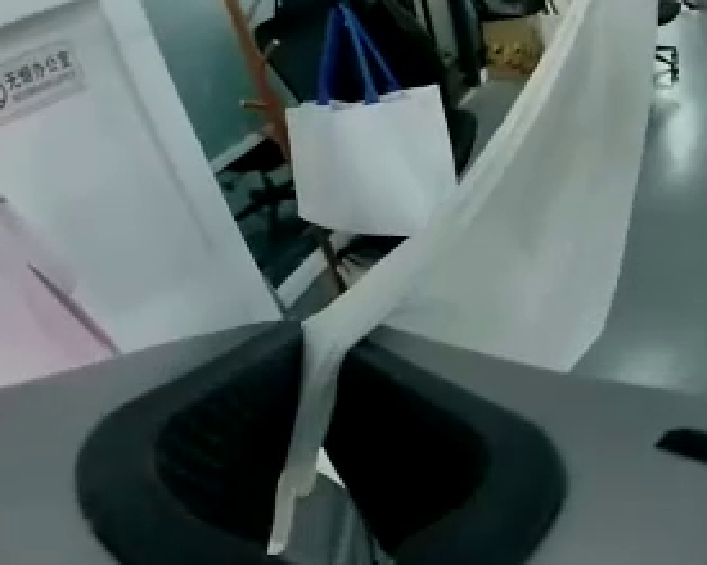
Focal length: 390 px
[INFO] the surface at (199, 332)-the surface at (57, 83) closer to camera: surface at (57, 83)
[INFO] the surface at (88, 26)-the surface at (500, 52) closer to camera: surface at (88, 26)
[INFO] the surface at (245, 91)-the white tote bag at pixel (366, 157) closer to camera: white tote bag at pixel (366, 157)
